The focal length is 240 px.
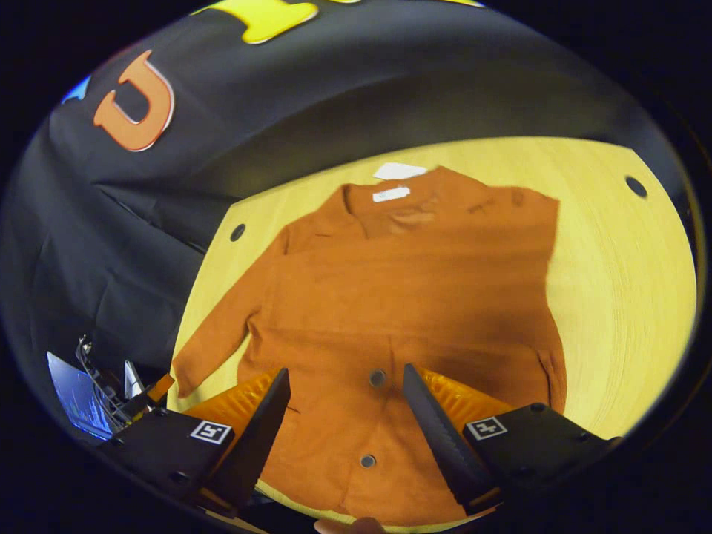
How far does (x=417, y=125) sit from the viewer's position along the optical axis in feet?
1.074

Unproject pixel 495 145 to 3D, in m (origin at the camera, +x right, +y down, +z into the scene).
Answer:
(0.250, -0.246, 0.319)

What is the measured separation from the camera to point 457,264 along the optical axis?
0.244 metres

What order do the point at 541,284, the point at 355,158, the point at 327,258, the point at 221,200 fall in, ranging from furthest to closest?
the point at 221,200, the point at 355,158, the point at 327,258, the point at 541,284

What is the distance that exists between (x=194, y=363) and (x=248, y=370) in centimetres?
18.7

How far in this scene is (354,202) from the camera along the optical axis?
0.378 meters

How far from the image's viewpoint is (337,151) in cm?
41.7

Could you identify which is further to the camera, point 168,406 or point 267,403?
point 168,406

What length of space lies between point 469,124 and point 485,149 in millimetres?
57

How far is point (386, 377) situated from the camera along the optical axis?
0.721 feet

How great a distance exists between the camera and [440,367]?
20.4 cm

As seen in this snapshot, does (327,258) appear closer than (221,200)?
Yes

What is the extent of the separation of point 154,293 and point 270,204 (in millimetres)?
719

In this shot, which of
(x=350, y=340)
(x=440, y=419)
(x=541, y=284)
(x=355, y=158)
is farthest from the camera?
(x=355, y=158)

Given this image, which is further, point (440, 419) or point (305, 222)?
point (305, 222)

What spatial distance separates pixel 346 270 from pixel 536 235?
238 millimetres

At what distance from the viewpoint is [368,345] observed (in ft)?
0.808

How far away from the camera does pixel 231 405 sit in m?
0.082

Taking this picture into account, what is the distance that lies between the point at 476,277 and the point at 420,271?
0.065 m

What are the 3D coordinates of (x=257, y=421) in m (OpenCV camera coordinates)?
(-0.040, 0.073, 0.073)

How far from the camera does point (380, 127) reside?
1.125 ft

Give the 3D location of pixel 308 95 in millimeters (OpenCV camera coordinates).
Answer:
(-68, -297, 266)

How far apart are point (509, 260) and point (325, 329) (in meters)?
0.228
